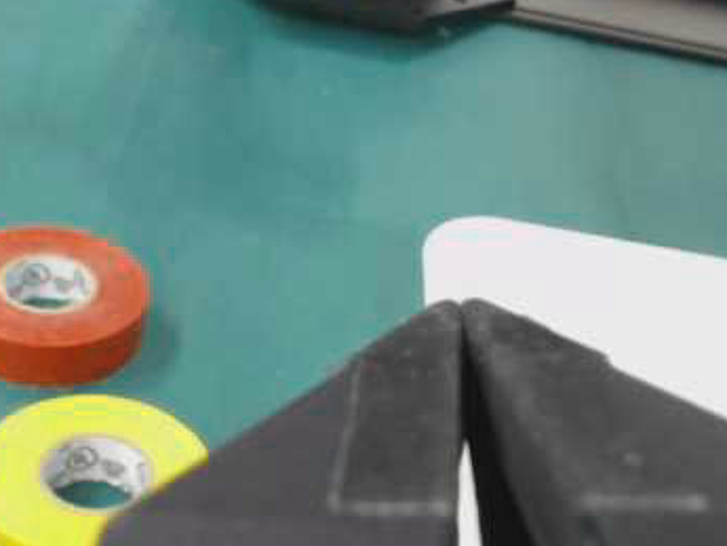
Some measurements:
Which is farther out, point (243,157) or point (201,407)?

Point (243,157) is further.

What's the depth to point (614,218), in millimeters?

Roughly 663mm from the viewpoint.

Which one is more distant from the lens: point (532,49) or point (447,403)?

Point (532,49) is farther.

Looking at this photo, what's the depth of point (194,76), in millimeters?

Depth: 699mm.

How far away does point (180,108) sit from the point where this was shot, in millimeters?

The camera is 668mm from point (180,108).

